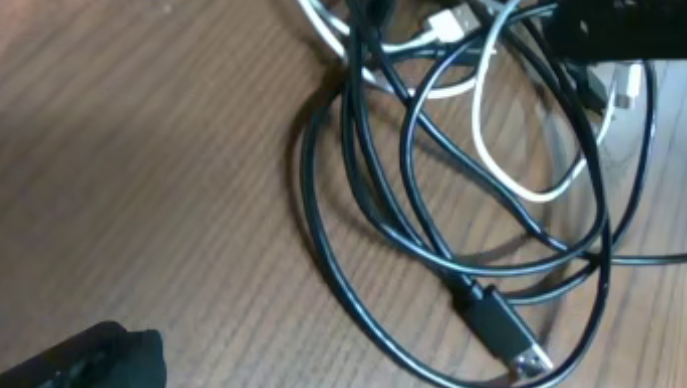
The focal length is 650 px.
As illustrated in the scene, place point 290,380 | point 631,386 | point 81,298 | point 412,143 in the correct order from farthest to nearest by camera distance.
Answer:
1. point 631,386
2. point 412,143
3. point 290,380
4. point 81,298

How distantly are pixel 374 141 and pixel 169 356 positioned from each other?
100 mm

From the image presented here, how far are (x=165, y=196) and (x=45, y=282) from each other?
37mm

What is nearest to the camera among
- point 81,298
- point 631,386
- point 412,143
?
point 81,298

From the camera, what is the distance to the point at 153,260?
0.644 feet

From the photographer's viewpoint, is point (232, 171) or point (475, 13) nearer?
point (232, 171)

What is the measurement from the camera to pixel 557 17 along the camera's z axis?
20.6cm

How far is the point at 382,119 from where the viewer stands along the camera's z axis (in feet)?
0.816

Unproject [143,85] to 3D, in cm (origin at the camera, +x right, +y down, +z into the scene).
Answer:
(-5.9, -3.3, 20.8)

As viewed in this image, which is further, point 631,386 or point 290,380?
point 631,386

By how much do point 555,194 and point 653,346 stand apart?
0.288 feet

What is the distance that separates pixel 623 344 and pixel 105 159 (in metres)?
0.223

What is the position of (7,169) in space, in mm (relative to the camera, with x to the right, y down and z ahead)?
(-85, -7, 185)

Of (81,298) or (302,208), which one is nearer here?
(81,298)

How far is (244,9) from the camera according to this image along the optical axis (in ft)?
0.759

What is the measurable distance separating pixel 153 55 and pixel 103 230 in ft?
0.184

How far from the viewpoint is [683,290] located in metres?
0.315

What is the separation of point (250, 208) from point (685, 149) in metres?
0.267

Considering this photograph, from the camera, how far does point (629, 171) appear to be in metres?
0.318

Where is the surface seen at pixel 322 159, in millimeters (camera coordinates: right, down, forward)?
(-6, -12, 231)

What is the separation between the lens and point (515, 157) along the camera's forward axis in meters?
0.279

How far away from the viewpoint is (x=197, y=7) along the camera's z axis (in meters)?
0.223

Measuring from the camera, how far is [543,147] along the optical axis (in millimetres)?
290
